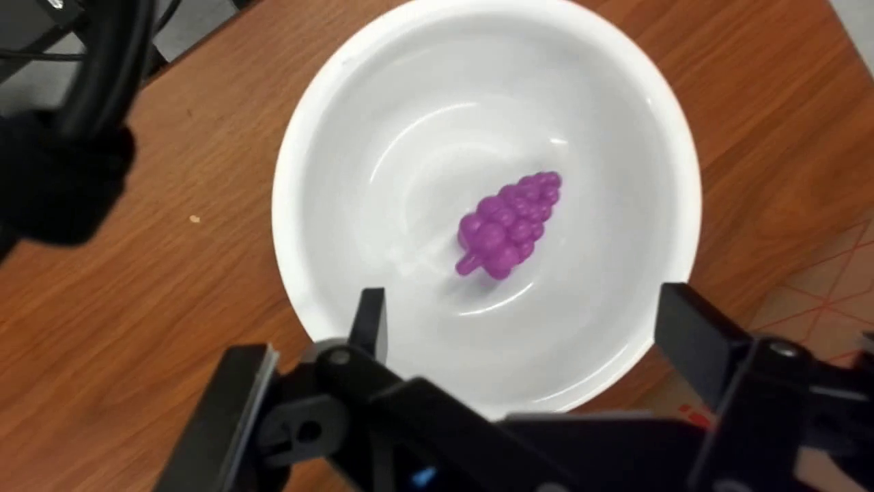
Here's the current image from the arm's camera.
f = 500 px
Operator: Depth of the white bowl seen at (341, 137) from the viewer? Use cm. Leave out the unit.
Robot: 25.0
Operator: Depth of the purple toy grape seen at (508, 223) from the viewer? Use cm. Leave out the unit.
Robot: 27.2
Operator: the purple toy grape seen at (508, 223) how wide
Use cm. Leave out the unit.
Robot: 4.1
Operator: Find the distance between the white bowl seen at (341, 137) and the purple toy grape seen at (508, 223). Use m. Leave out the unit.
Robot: 0.099
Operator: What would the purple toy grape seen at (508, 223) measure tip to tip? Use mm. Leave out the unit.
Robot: 81
